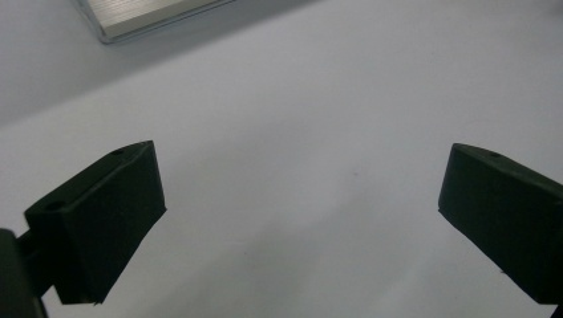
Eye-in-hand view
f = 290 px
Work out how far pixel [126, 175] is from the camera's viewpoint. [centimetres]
7.4 cm.
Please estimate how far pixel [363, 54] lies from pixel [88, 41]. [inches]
8.6 in.
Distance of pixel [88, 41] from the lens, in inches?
9.0 in.
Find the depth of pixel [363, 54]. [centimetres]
22.5 cm.
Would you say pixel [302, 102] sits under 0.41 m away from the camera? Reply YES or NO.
YES.
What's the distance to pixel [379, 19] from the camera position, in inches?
10.1 in.
